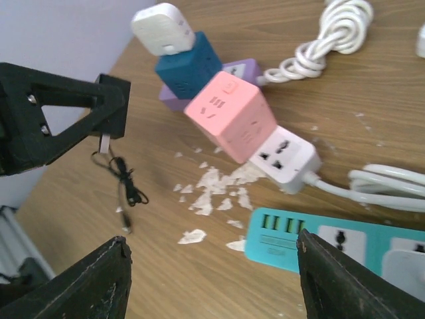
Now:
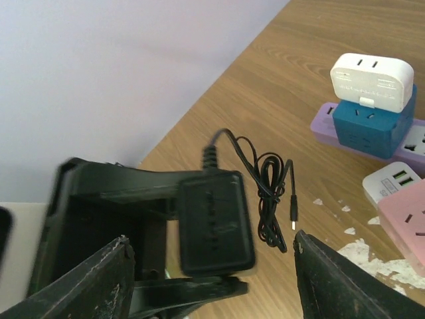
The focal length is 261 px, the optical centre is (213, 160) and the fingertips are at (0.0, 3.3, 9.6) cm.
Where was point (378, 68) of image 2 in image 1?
[153, 12]
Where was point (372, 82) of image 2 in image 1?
[157, 26]
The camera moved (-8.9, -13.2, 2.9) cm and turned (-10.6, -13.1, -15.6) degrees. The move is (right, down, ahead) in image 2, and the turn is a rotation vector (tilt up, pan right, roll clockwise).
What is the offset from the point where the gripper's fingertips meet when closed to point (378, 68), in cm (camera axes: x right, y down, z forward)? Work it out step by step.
In image 1: (153, 12)
Lens distortion: small
Corrected for the turn = (153, 12) rotated by (10.6, 13.1, 15.6) degrees = (263, -62)
Disparity in y = -62 - 68 = -130 px
Pixels from centre = -62 - 160 = -222 px
Depth = (focal length * move down - pixels from centre * move ahead) / disparity = (261 * (-13.2) - (-222) * 2.9) / (-130) = (-3445.2 - (-643.8)) / (-130) = -2801.4 / (-130) = 21.5 cm
Right of the camera ≈ 13.7 cm
Down from the camera ≈ -7.7 cm
From the fingertips = (right, down, depth) - fingertips = (13.7, -7.7, 21.5) - (0.0, 3.3, 9.6) = (13.7, -11.0, 11.9) cm
Between the fingers? no
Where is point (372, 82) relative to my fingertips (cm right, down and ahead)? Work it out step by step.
In image 1: (157, 26)
Lens distortion: small
Corrected for the turn = (157, 26) rotated by (10.6, 13.1, 15.6) degrees = (263, -44)
Disparity in y = -44 - 82 = -126 px
Pixels from centre = -44 - 160 = -204 px
Depth = (focal length * move down - pixels from centre * move ahead) / disparity = (261 * (-13.2) - (-204) * 2.9) / (-126) = (-3445.2 - (-591.6)) / (-126) = -2853.6 / (-126) = 22.6 cm
Right of the camera ≈ 14.0 cm
Down from the camera ≈ -6.9 cm
From the fingertips = (right, down, depth) - fingertips = (14.0, -6.9, 22.6) - (0.0, 3.3, 9.6) = (14.0, -10.2, 13.0) cm
Between the fingers? no
